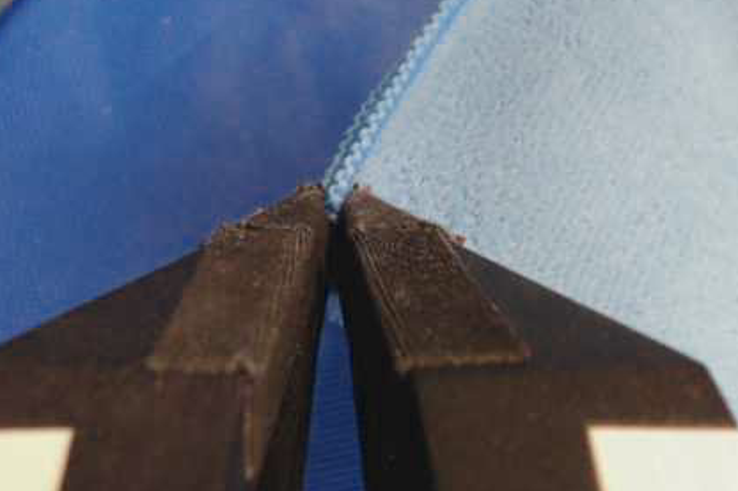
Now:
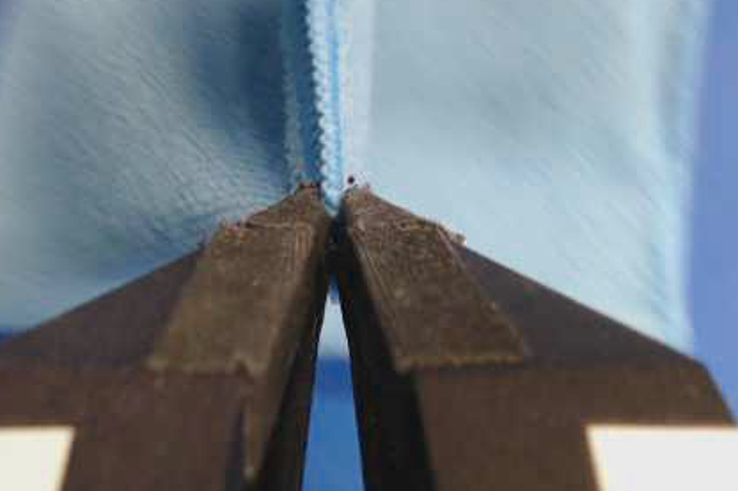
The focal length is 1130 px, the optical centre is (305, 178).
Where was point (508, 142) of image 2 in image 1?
out of view
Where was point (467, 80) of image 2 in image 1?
out of view
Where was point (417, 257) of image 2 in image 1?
on the gripper
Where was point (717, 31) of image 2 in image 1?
out of view
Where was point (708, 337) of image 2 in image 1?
out of view
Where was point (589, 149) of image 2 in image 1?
out of view
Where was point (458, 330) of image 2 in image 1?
on the gripper
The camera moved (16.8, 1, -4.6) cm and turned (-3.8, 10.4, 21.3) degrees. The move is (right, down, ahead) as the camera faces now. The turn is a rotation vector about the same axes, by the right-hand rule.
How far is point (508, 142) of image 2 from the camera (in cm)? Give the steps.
Same point in image 1: out of view, so can't triangulate
Depth ≈ 25.0 cm
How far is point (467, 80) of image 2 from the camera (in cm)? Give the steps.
Same point in image 1: out of view, so can't triangulate
Depth ≈ 25.7 cm
